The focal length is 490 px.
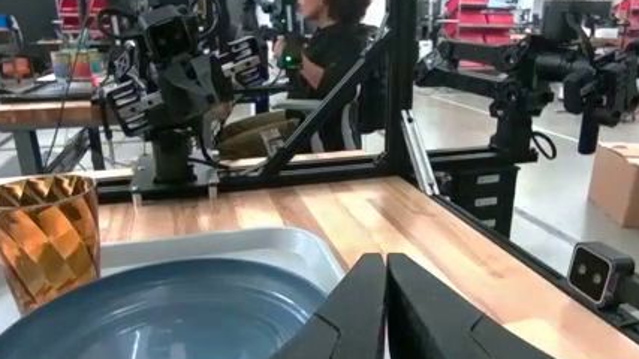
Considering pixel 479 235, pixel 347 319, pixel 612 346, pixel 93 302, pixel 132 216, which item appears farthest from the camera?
pixel 132 216

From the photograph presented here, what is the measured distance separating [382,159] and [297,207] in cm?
19.7

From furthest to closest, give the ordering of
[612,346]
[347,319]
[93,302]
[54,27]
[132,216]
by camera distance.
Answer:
[54,27]
[132,216]
[93,302]
[612,346]
[347,319]

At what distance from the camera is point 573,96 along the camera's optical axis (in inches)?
30.40

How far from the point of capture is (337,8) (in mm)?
2146

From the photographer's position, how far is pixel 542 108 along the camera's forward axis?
2.818ft

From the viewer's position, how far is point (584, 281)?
1.435 feet

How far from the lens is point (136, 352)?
0.393m

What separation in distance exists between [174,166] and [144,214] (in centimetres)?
9.1

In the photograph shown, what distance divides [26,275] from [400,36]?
58.9cm

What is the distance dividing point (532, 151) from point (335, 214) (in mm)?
444

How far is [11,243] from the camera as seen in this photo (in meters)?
0.401

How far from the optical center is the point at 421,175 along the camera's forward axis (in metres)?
0.754

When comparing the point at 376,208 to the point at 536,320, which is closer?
the point at 536,320

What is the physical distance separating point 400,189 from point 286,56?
1490mm

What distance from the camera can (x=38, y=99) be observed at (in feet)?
5.624

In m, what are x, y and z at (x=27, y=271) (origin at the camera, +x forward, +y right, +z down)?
(0.408, -0.240, 0.076)

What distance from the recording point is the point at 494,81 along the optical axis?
863 mm

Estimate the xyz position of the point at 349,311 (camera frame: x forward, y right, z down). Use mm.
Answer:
(75, 5, 21)

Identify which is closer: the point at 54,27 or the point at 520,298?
the point at 520,298

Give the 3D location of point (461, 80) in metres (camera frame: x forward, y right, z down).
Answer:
(0.891, 0.265, -0.184)

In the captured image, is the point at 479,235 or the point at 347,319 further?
the point at 479,235

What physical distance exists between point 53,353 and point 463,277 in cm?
37.7
